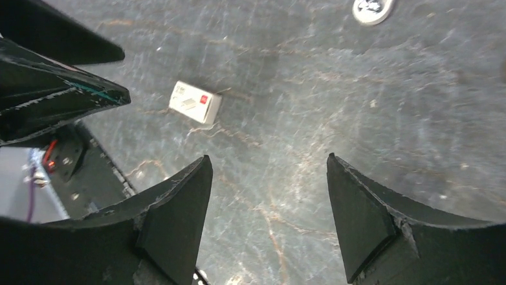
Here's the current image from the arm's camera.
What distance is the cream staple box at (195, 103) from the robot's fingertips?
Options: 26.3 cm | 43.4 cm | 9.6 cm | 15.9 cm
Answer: 15.9 cm
